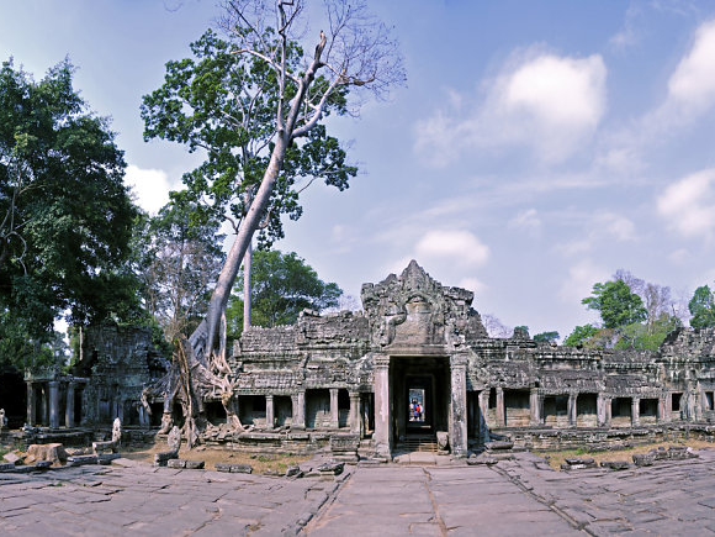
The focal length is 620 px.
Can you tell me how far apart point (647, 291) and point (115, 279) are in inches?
1750

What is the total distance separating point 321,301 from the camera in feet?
163

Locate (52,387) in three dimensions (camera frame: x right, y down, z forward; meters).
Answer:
(-10.60, 4.15, 22.97)

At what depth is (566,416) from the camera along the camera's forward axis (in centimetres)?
2046

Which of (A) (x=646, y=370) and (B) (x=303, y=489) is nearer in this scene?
(B) (x=303, y=489)

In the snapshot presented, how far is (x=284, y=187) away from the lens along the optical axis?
91.3 feet

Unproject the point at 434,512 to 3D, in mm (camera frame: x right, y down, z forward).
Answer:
(1120, 3493, 8815)

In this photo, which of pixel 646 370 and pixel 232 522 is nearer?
pixel 232 522

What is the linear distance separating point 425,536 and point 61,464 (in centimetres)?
911

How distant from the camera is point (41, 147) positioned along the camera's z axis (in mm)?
24333

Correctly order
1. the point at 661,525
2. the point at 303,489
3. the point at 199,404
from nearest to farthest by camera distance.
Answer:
the point at 661,525 → the point at 303,489 → the point at 199,404

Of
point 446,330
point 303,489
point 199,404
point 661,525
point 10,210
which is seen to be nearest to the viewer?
point 661,525

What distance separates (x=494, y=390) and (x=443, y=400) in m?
2.08

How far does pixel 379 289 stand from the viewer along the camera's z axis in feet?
64.8

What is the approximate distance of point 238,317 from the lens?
145 ft

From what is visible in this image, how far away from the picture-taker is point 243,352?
2217cm

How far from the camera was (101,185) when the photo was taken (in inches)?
986

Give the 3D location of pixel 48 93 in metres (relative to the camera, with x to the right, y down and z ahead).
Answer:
(-11.66, -6.68, 24.98)

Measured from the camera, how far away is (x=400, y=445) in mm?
16779

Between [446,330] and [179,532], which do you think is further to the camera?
[446,330]

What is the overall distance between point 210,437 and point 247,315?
8.61 m

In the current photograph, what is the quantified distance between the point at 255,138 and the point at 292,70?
381cm

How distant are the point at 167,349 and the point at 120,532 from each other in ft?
80.7
